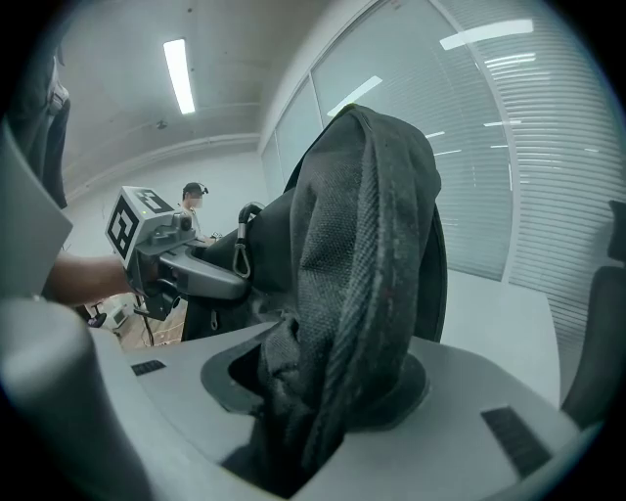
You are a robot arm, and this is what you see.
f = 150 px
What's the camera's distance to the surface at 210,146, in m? It's roughly 2.134 m from the lens.
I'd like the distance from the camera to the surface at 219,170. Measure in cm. Close to 253.4 cm.
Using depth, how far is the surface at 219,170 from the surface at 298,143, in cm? They're about 216.5 cm apart.
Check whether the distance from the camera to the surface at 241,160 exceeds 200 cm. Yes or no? yes
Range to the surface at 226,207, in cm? It's roughly 268.2 cm from the lens.
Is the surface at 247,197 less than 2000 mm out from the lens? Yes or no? no
